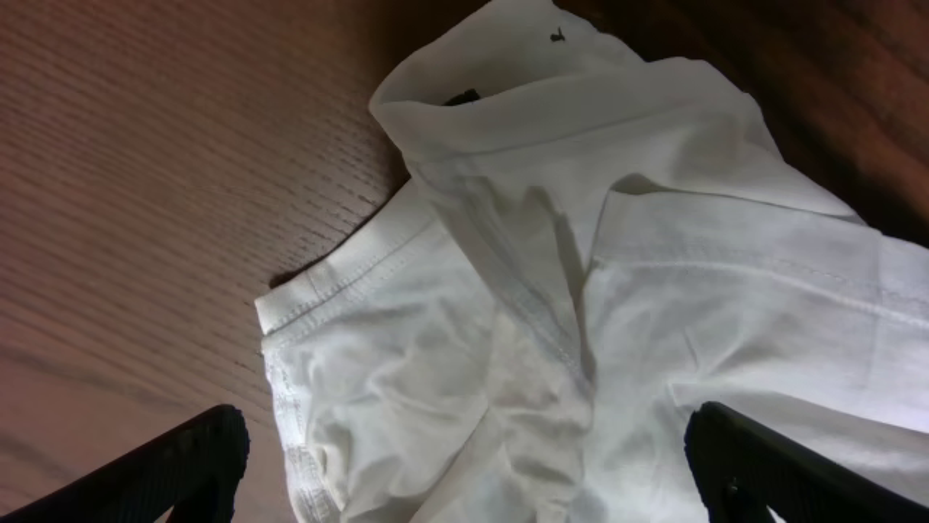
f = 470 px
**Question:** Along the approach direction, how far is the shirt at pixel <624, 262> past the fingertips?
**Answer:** 0.05 metres

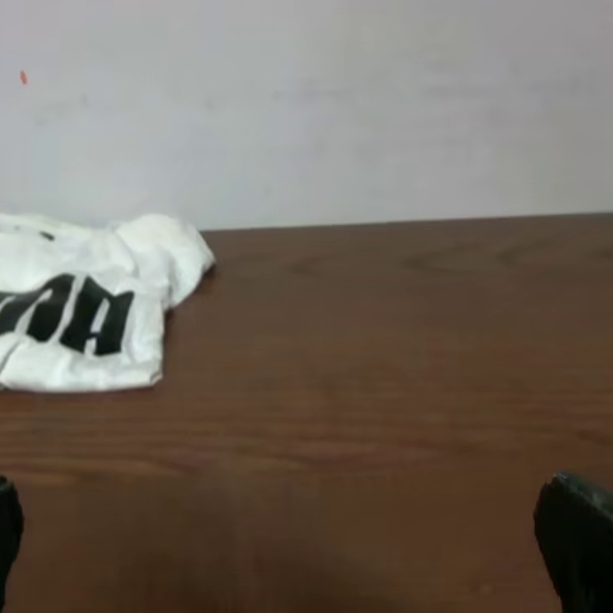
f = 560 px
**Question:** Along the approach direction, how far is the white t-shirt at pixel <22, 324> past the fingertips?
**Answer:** 0.28 metres

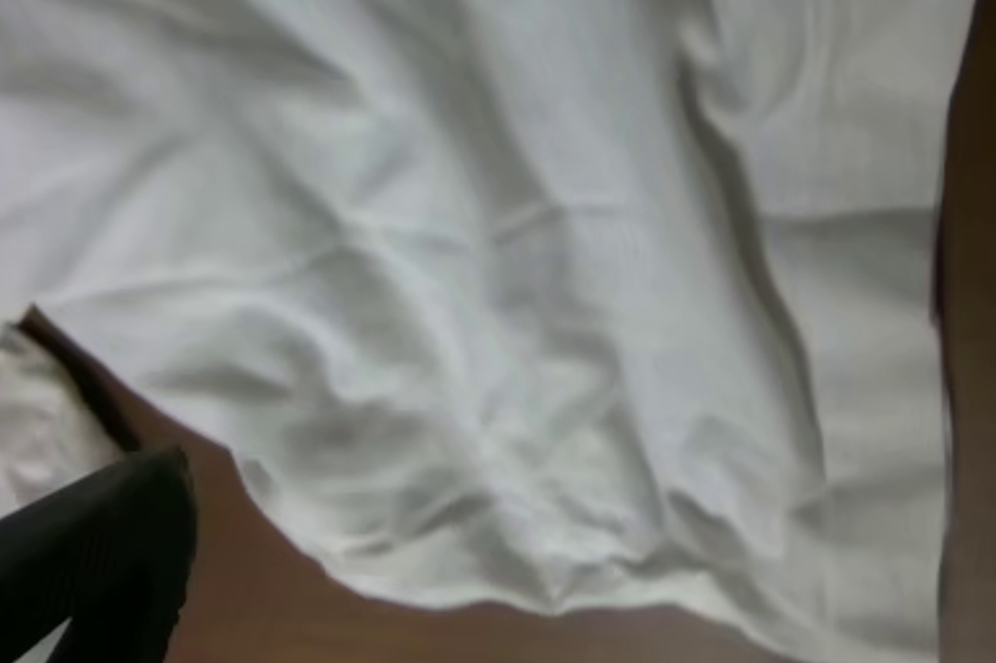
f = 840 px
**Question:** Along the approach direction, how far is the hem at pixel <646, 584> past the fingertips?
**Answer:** 0.08 metres

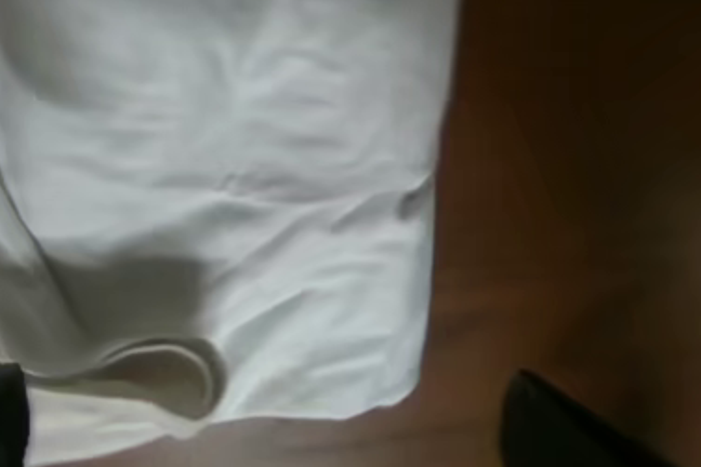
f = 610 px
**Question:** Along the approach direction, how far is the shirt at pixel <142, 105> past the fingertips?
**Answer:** 0.07 metres

